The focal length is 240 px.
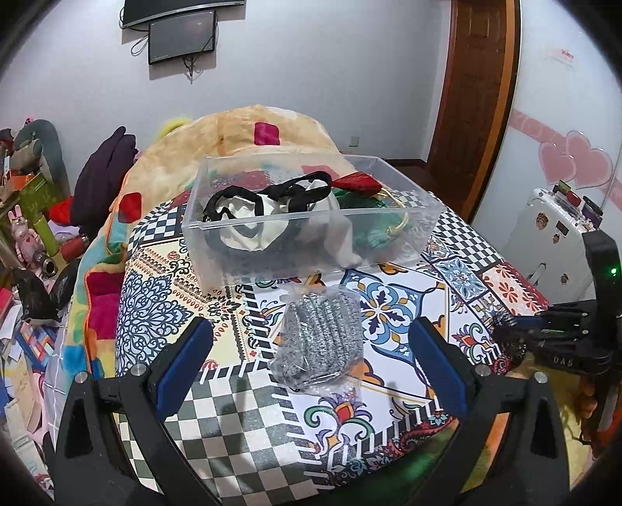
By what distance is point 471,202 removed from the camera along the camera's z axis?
1128 millimetres

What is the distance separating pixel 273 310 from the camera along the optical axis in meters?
0.20

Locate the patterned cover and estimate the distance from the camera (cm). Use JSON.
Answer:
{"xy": [163, 300], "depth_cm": 19.0}

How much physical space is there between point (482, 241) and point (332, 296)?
0.32 meters

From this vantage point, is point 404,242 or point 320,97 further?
point 320,97

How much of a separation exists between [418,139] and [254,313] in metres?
2.37

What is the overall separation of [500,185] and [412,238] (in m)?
1.19

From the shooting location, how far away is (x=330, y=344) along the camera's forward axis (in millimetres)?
153

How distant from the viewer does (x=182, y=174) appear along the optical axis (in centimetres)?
56.7

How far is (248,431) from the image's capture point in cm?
11.9

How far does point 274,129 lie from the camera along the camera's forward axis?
69.5cm

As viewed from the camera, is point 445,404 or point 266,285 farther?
point 266,285

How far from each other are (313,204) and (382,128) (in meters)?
1.93

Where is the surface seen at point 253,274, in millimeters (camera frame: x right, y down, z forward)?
(-52, 21, 211)

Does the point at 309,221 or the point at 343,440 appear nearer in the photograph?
the point at 343,440

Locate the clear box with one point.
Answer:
(311, 218)

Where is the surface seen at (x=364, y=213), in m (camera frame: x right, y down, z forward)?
(0.045, -0.032, 0.197)

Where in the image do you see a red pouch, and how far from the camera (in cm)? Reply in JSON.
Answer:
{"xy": [356, 183], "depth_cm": 22.2}

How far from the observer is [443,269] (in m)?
0.26

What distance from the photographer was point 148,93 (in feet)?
3.05
